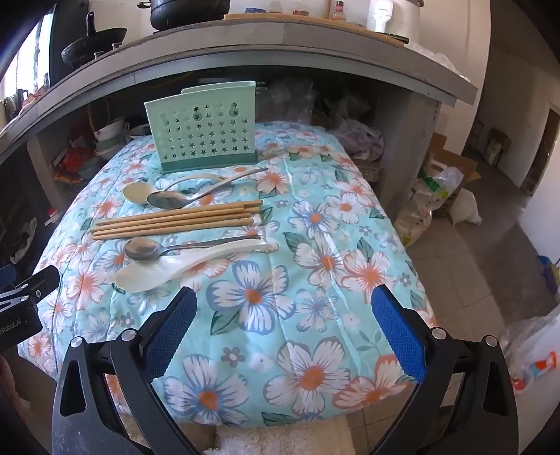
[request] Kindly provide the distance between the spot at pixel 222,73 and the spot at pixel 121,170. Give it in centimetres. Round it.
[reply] 60 cm
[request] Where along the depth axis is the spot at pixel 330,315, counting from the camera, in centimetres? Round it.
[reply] 18 cm
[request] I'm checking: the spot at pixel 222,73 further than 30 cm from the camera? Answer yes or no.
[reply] yes
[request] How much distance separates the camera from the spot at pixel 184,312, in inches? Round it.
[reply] 4 in
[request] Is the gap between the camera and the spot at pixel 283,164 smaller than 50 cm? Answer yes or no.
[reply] yes
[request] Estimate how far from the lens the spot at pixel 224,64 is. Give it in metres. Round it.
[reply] 0.36 m
